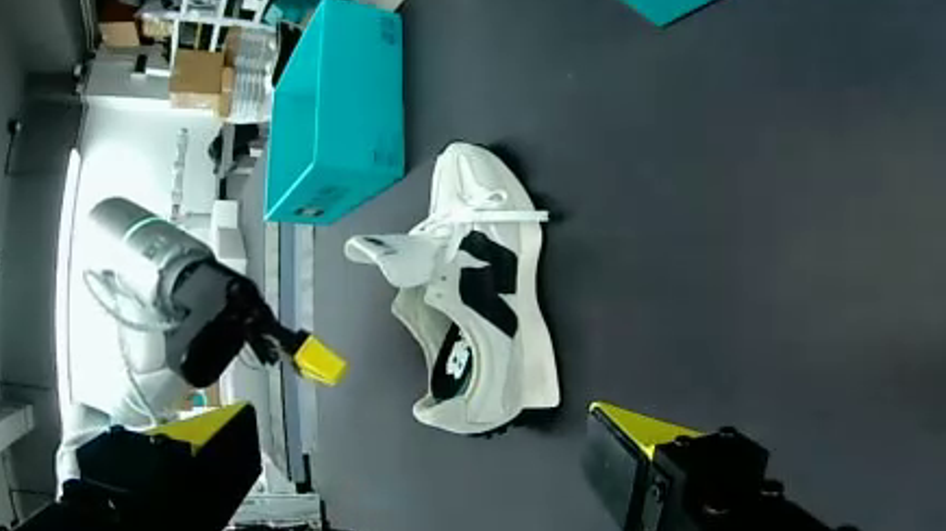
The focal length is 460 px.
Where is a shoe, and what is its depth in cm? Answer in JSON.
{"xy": [464, 273], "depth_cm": 39.6}
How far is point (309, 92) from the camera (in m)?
0.954
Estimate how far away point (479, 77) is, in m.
0.515
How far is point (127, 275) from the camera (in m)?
0.407
